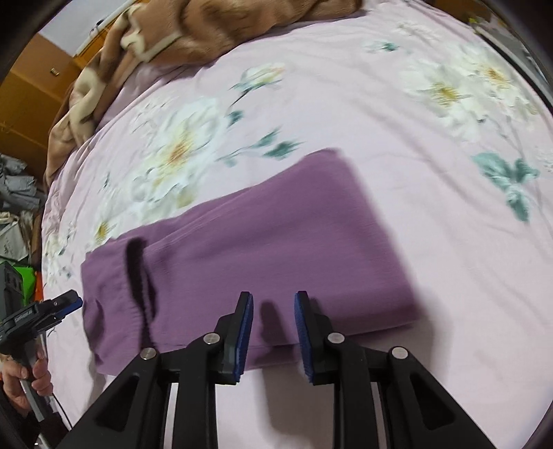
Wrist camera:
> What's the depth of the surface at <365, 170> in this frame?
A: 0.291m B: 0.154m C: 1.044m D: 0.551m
B
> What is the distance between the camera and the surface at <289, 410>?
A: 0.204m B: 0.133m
B
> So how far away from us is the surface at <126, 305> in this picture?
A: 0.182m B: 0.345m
A
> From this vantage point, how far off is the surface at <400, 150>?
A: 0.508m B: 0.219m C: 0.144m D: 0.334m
C
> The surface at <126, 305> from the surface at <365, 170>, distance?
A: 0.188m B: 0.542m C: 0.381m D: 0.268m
D
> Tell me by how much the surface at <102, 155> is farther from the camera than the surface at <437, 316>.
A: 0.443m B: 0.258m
B
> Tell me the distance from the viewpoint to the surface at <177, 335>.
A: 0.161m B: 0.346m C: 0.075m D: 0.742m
A
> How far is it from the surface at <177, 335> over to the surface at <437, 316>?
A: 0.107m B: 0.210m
B
